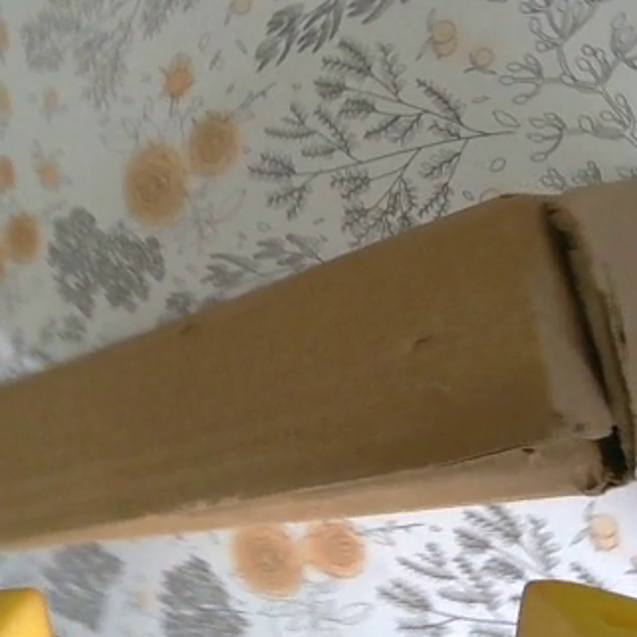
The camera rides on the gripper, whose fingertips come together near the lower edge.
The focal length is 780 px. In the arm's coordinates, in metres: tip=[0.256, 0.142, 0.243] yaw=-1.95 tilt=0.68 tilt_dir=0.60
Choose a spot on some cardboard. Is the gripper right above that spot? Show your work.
Cardboard: pixel (489, 354)
Spot straight below the gripper: (455, 500)
Gap right in the picture ≈ 0.008 m
Gap up in the picture ≈ 0.027 m
Picture right, in the arm's axes = (cos(yaw), sin(yaw)) = (cos(-1.95), sin(-1.95)) = (-0.370, -0.929)
Picture up, in the arm's axes = (-sin(yaw), cos(yaw)) = (0.929, -0.370)
Move = gap right × picture right + gap up × picture up = 0.008 × (-0.370, -0.929) + 0.027 × (0.929, -0.370) = (0.022, -0.017) m
Goal = tip + move = (0.256, 0.142) + (0.022, -0.017) = (0.278, 0.125) m
Length of the move = √(0.022² + (-0.017)²) = 0.028 m
Lined up (within 0.02 m)? 0.028 ≥ 0.02, so no
